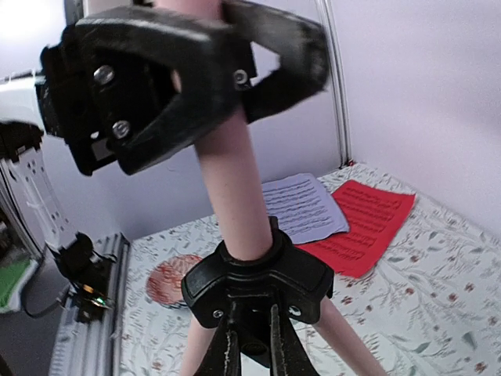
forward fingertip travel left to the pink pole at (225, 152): 1.4 centimetres
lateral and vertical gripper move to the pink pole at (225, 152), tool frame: left by 0.9 centimetres, then up by 6.3 centimetres
